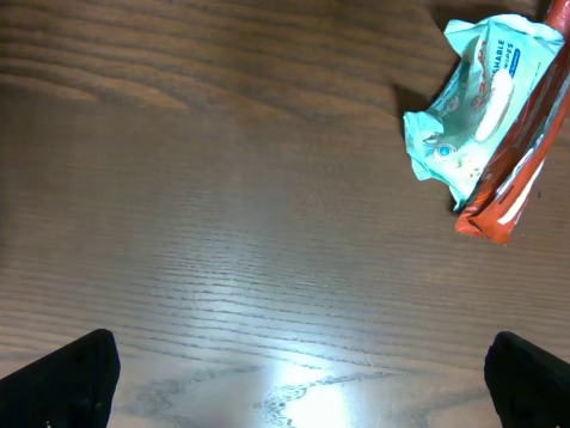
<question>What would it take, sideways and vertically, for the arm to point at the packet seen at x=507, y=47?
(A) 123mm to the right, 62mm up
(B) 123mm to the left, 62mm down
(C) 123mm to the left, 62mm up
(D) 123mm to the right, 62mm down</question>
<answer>(A)</answer>
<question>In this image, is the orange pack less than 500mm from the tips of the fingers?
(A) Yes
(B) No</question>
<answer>(A)</answer>
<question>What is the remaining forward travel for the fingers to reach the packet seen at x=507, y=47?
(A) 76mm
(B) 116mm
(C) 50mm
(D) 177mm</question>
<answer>(D)</answer>
